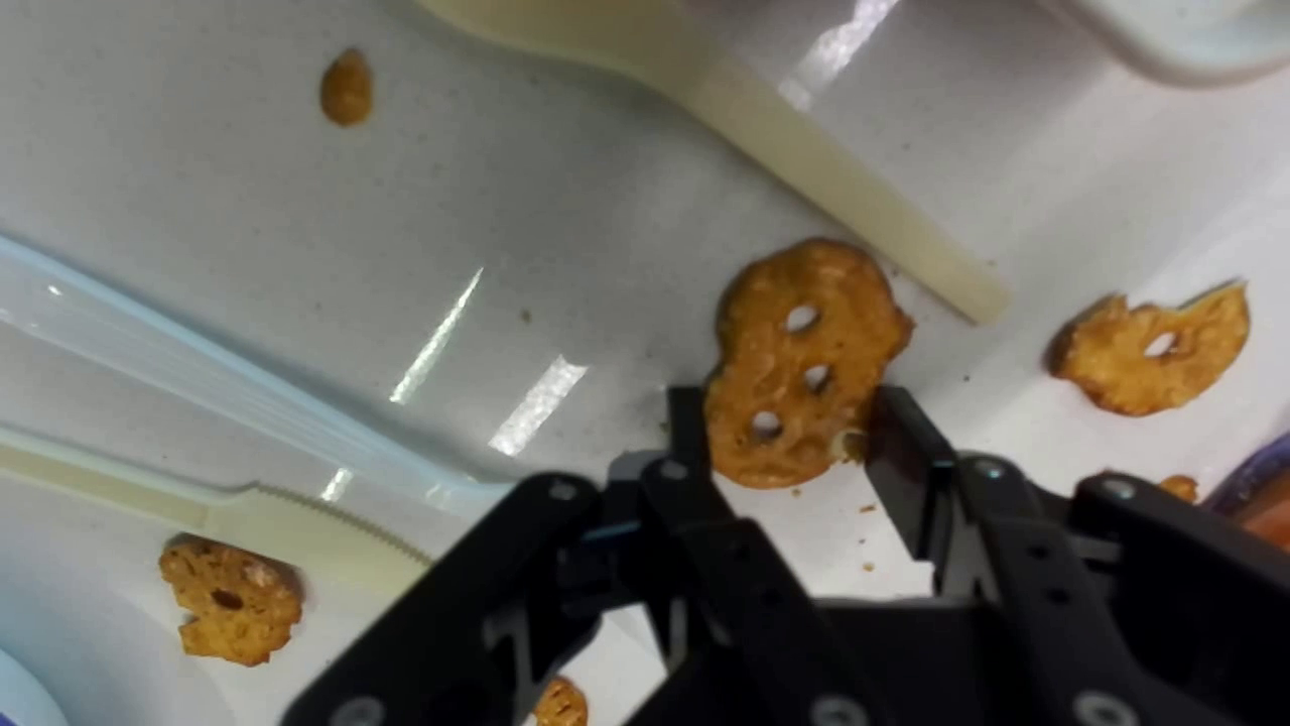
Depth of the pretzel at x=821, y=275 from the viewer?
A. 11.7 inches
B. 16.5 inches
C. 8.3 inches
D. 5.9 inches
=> D.
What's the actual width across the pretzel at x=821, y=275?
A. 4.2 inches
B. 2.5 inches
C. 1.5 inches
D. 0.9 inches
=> C.
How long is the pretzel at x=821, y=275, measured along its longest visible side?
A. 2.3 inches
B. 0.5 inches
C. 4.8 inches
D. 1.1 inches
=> A.
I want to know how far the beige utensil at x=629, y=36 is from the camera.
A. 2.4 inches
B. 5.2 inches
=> B.
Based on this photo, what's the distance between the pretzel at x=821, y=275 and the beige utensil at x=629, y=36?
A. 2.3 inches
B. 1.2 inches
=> A.
